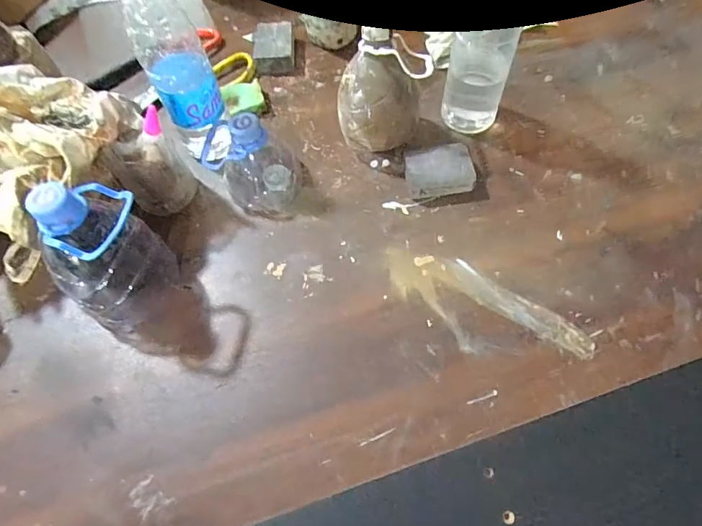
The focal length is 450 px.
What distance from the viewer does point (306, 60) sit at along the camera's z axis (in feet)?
1.890

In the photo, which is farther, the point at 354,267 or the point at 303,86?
the point at 303,86

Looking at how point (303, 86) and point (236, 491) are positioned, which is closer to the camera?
point (236, 491)

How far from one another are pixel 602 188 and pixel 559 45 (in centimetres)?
21.9

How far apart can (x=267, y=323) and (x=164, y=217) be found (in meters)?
0.164

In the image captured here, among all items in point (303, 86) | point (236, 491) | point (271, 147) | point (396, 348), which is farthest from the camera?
point (303, 86)

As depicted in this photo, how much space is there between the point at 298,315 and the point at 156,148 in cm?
21.1

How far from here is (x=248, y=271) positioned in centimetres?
45.4

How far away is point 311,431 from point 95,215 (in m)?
0.266

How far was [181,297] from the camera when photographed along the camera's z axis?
17.55 inches

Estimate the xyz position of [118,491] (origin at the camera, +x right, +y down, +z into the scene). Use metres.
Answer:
(-0.191, 0.187, 0.370)

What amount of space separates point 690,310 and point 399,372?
0.271 m

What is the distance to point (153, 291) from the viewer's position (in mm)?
445

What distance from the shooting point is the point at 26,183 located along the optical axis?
365 mm

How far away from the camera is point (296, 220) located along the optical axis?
477 millimetres

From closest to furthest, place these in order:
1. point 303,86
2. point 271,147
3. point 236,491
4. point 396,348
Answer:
point 236,491 < point 396,348 < point 271,147 < point 303,86

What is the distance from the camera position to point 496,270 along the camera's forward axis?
1.444ft

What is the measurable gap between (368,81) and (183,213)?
0.237m

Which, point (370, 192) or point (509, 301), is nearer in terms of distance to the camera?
point (509, 301)

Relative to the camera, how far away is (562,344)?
0.405 meters

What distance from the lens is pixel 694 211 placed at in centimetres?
45.5

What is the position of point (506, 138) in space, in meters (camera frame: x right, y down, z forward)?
(0.175, -0.140, 0.509)

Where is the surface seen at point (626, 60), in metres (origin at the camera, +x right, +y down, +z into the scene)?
(0.337, -0.248, 0.550)
